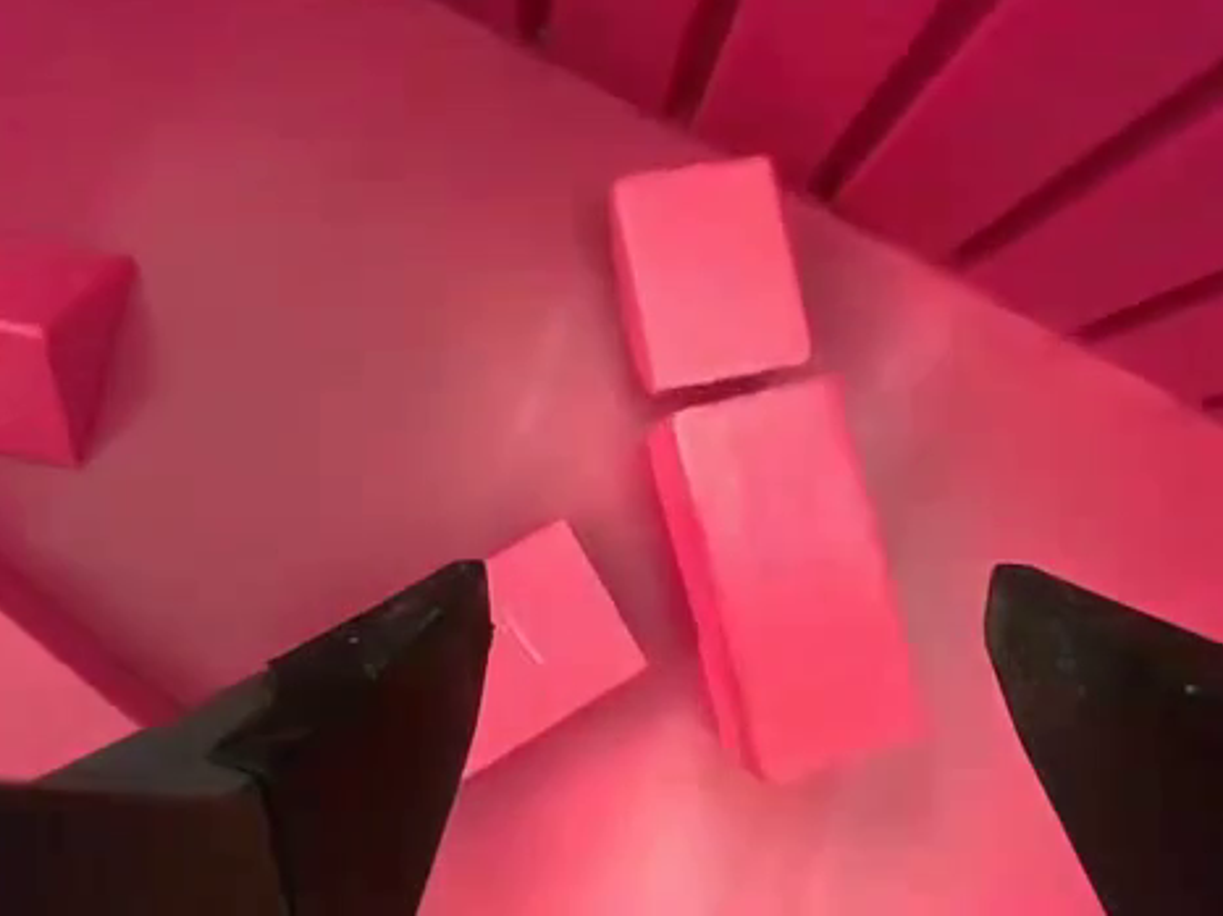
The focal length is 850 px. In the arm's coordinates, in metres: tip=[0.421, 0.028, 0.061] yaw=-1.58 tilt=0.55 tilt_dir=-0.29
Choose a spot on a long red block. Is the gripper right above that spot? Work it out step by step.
Long red block: at (786, 581)
Where the gripper would land: (675, 602)
Offset right in the picture ≈ 0.017 m
Offset up in the picture ≈ 0.004 m
Picture right, in the arm's axes = (cos(yaw), sin(yaw)) = (cos(-1.58), sin(-1.58)) = (-0.009, -1.000)
Picture up, in the arm's axes = (-sin(yaw), cos(yaw)) = (1.000, -0.009)
Move = offset right * picture right + offset up * picture up = 0.017 * (-0.009, -1.000) + 0.004 * (1.000, -0.009) = (0.004, -0.017) m
Goal = tip + move = (0.421, 0.028) + (0.004, -0.017) = (0.425, 0.011) m
Length of the move = sqrt(0.004^2 + (-0.017)^2) = 0.017 m
Lined up (within 0.02 m)? 0.017 < 0.02, so yes
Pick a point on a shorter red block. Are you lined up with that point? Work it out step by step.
Shorter red block: at (709, 269)
Where the gripper would land: (675, 602)
Offset right in the picture ≈ 0.003 m
Offset up in the picture ≈ 0.060 m
Picture right, in the arm's axes = (cos(yaw), sin(yaw)) = (cos(-1.58), sin(-1.58)) = (-0.009, -1.000)
Picture up, in the arm's axes = (-sin(yaw), cos(yaw)) = (1.000, -0.009)
Move = offset right * picture right + offset up * picture up = 0.003 * (-0.009, -1.000) + 0.060 * (1.000, -0.009) = (0.060, -0.004) m
Goal = tip + move = (0.421, 0.028) + (0.060, -0.004) = (0.481, 0.024) m
Length of the move = sqrt(0.060^2 + (-0.004)^2) = 0.060 m
Lined up (within 0.02 m)? 0.060 >= 0.02, so no
